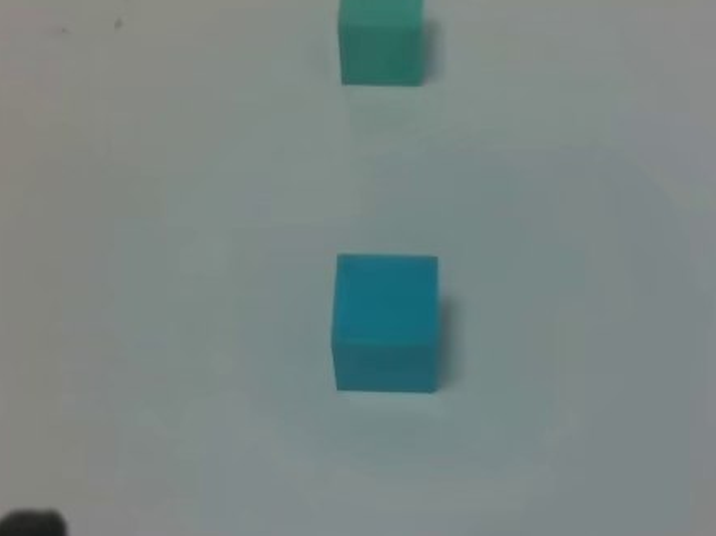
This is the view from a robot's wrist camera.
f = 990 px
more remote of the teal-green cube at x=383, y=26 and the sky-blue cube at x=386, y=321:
The teal-green cube.
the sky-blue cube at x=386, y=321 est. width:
4.0 centimetres.
